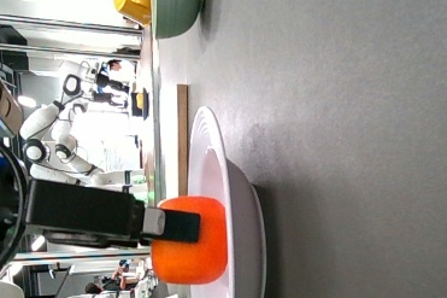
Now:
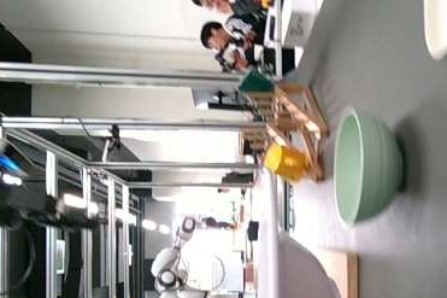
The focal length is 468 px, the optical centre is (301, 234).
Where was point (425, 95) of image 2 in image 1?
out of view
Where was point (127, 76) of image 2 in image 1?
out of view
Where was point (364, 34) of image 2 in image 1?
out of view
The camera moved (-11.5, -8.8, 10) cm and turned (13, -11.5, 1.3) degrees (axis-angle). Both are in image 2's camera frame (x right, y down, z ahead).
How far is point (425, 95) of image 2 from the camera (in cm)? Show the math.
Match in image 1: out of view, so can't triangulate
Depth ≈ 45.4 cm
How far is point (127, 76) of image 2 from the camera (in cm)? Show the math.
Match in image 1: out of view, so can't triangulate
Depth ≈ 138.1 cm
